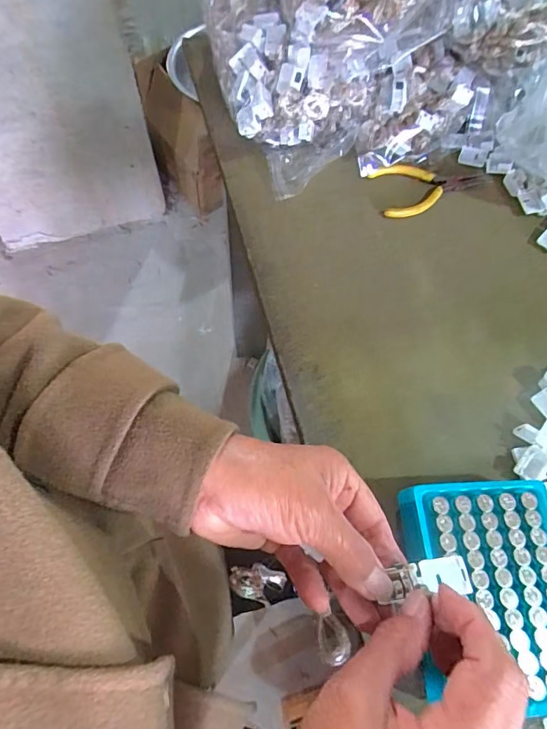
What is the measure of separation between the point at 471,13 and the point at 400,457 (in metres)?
0.38

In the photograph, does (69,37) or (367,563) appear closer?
(367,563)

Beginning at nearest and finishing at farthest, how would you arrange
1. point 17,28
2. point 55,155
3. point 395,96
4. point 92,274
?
point 395,96 → point 17,28 → point 55,155 → point 92,274

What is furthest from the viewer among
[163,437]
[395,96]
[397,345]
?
[395,96]

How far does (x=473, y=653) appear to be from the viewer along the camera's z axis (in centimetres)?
18.6

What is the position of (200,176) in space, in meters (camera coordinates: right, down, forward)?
(-0.187, -0.479, 1.154)

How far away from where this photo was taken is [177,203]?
4.194 feet

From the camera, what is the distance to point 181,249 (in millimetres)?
1232

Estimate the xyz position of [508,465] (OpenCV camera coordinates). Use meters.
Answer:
(0.183, 0.079, 0.353)

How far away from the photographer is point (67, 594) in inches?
7.08

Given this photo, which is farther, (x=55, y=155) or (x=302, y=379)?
(x=55, y=155)

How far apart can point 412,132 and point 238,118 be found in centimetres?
16.8

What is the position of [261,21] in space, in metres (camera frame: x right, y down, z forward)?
(-0.011, -0.313, 0.414)

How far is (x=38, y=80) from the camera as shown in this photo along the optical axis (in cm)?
85.2

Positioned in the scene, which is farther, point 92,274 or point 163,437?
point 92,274

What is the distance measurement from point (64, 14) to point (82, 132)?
0.739ft

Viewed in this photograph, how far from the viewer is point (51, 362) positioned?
255 mm

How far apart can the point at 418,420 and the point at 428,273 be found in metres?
0.14

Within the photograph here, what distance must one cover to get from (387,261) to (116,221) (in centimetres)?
102.6

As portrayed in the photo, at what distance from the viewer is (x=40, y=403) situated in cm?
23.9

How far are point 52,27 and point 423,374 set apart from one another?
870 mm

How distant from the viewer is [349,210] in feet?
1.46

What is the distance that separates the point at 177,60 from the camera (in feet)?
3.42
